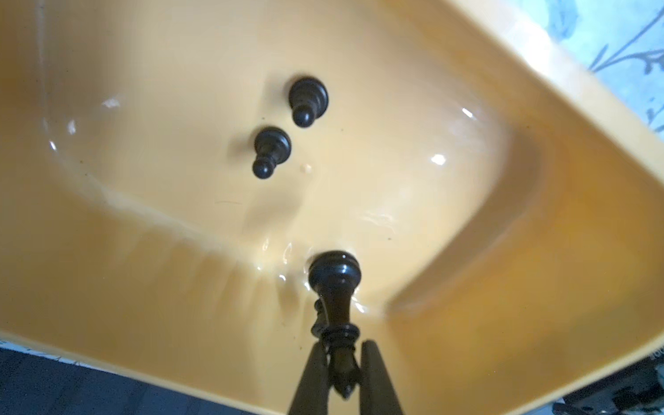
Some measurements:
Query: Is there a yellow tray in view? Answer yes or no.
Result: yes
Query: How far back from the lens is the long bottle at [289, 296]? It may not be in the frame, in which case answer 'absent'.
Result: absent
